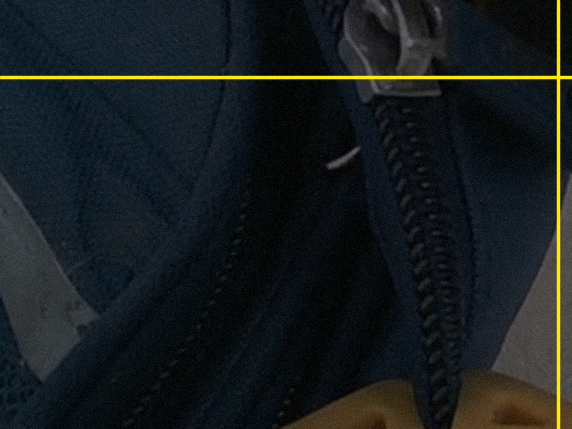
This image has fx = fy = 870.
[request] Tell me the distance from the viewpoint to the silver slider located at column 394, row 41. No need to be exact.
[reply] 90 mm
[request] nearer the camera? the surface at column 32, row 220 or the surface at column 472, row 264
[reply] The surface at column 472, row 264
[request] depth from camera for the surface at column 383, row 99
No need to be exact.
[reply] 89 mm
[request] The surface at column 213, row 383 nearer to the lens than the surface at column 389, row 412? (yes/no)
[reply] No
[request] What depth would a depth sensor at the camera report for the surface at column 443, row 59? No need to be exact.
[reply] 89 mm
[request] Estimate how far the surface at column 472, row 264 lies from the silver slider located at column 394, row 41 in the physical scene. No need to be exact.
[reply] 25 mm
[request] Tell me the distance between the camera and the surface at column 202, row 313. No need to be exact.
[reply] 108 mm
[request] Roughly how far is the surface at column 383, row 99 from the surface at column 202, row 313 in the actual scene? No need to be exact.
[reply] 36 mm
